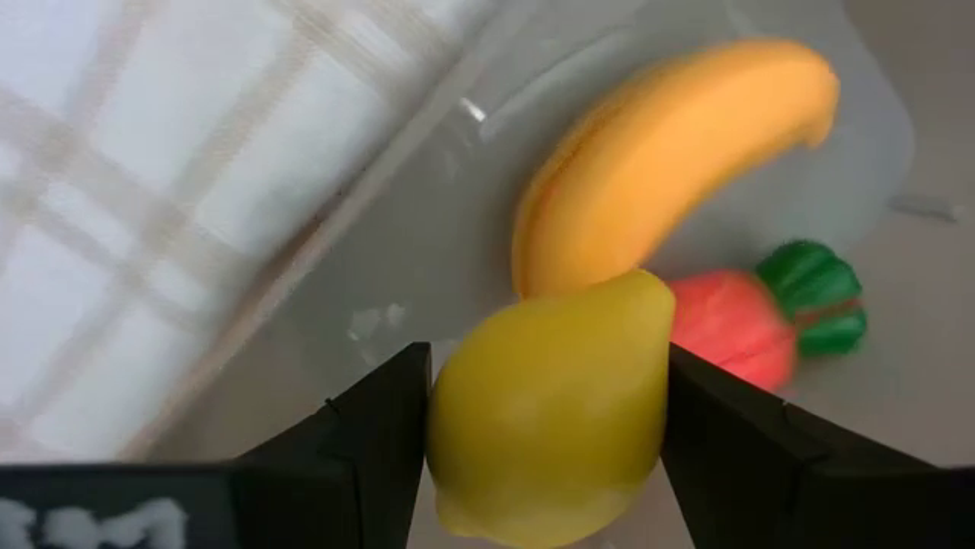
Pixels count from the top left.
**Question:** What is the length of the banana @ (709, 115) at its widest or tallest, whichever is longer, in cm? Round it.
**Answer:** About 8 cm.

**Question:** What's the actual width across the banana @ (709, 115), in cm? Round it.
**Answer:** About 3 cm.

